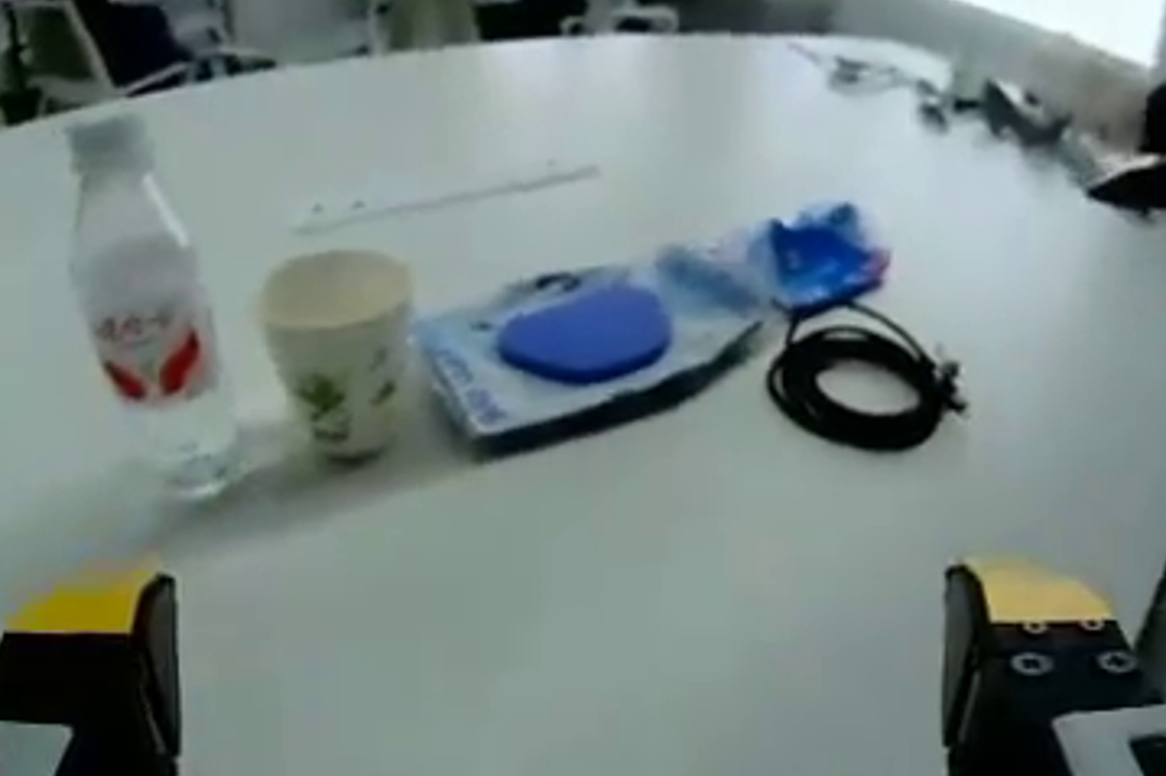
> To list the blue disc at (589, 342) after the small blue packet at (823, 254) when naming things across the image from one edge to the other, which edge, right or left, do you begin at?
right
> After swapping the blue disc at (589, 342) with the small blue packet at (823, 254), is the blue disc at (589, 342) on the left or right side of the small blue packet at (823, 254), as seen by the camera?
right
